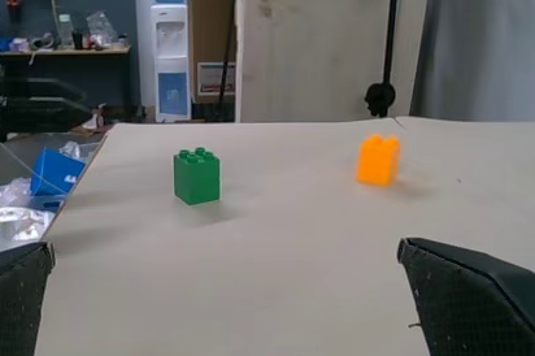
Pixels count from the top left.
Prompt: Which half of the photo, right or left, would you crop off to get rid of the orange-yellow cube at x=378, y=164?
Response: right

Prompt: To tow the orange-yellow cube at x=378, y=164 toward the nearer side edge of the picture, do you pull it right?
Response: yes

